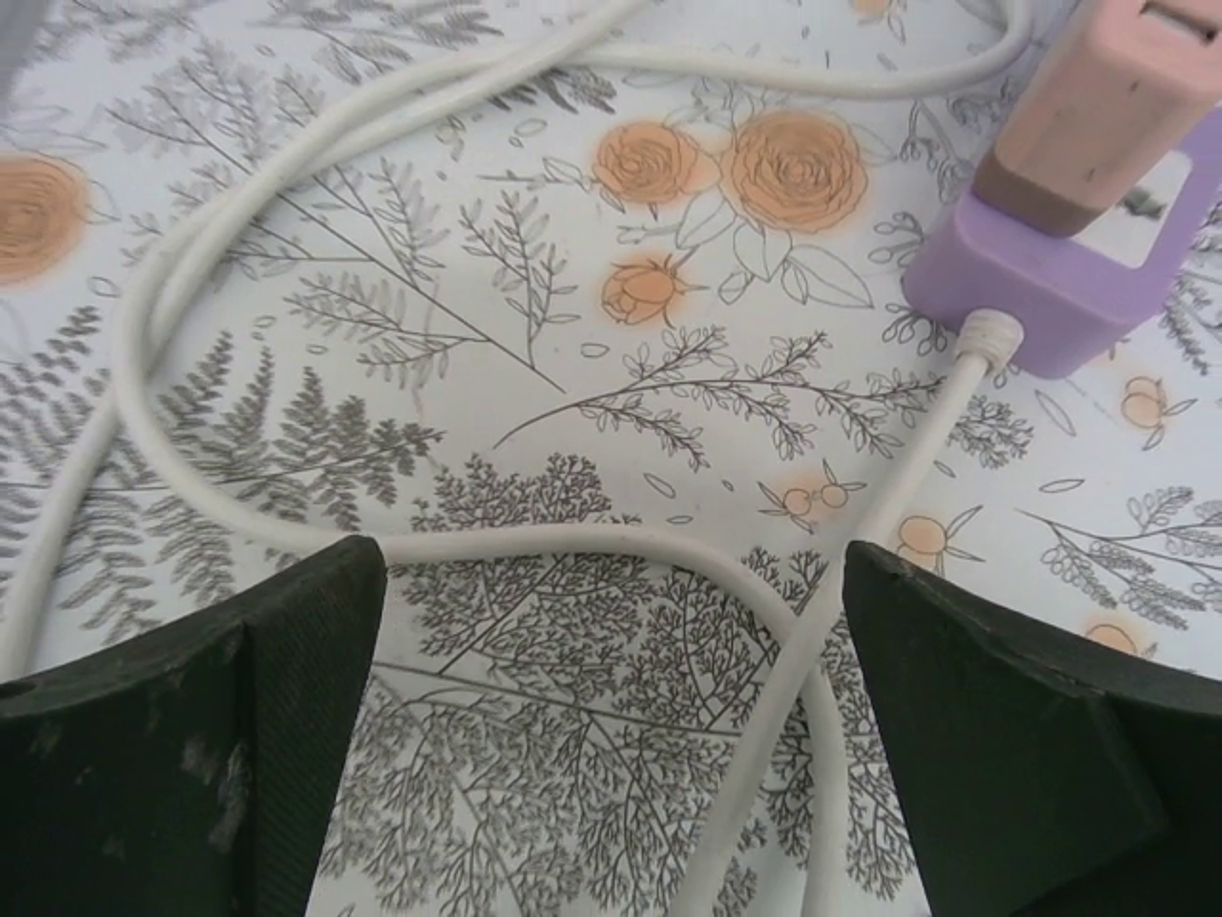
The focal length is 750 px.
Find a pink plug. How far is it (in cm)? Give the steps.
Position in the image: (1131, 77)
Endpoints: (1045, 63), (1173, 147)
Size in pixels = √((1173 - 1045)² + (147 - 63)²) = 153 px
Actual size ≈ 2.7 cm
Distance from the camera = focal length · actual size / size in pixels = 750 · 2.7 / 153 = 13.2 cm
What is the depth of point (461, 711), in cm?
17.0
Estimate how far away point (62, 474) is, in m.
0.185
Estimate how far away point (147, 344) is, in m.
0.191
